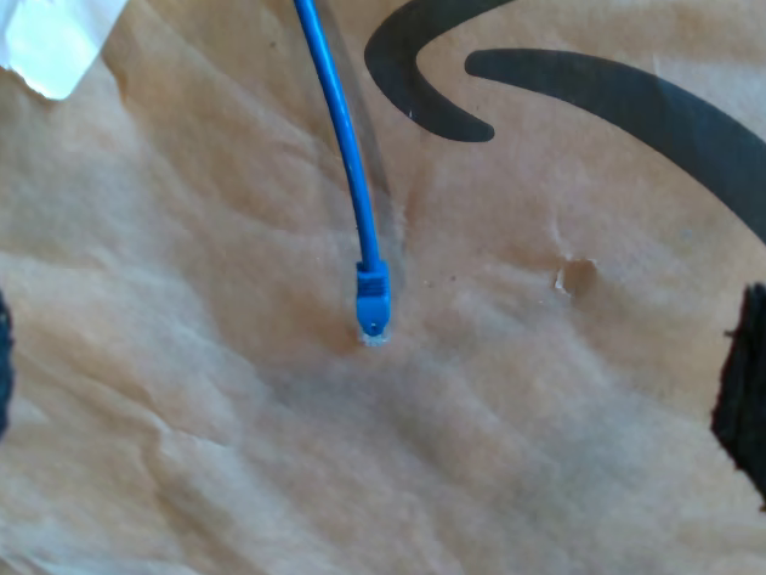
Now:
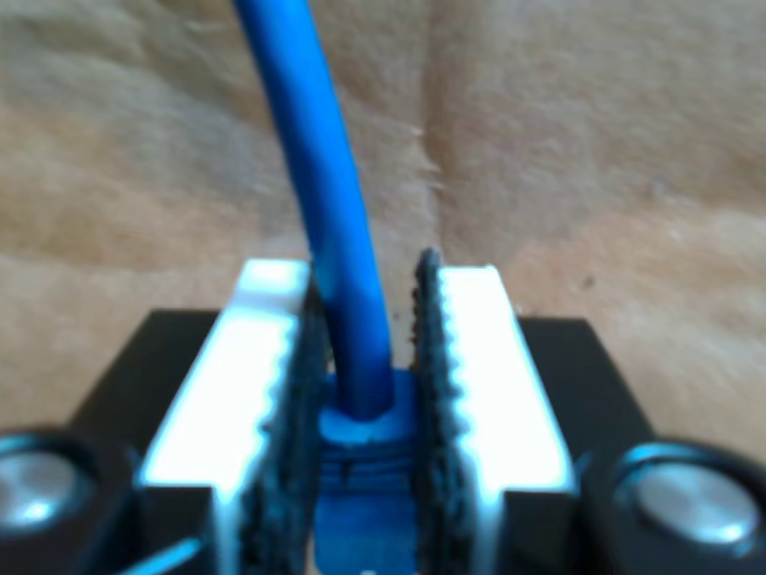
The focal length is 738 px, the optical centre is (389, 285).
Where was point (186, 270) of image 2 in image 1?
[309, 238]
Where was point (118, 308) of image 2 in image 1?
[280, 246]
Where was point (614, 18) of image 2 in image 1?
[476, 193]
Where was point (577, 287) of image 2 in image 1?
[448, 279]
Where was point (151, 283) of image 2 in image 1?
[295, 240]
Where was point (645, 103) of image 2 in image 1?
[482, 221]
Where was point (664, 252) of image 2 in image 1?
[481, 274]
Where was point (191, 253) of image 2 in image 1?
[313, 233]
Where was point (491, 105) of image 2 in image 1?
[431, 209]
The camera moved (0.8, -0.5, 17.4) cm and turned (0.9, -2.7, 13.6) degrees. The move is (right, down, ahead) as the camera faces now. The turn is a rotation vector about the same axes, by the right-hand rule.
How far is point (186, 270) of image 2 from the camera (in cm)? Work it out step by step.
In image 1: (309, 238)
Lens distortion: small
Without the rotation = (309, 238) rotated by (-0.9, 2.7, -13.6) degrees = (336, 266)
Shift in x = 336 − 186 = 150 px
Pixels from centre = 336 − 389 = -53 px
Depth = (focal length × move right − pixels from centre × move ahead) / shift = (738 × 0.8 − (-53) × 17.4) / 150 = (590.4 − (-922.2)) / 150 = 1512.6 / 150 = 10.1 cm
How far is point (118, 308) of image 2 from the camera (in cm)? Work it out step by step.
In image 1: (280, 246)
Lens distortion: small
Without the rotation = (280, 246) rotated by (-0.9, 2.7, -13.6) degrees = (310, 280)
Shift in x = 310 − 118 = 192 px
Pixels from centre = 310 − 389 = -79 px
Depth = (focal length × move right − pixels from centre × move ahead) / shift = (738 × 0.8 − (-79) × 17.4) / 192 = (590.4 − (-1374.6)) / 192 = 1965 / 192 = 10.2 cm
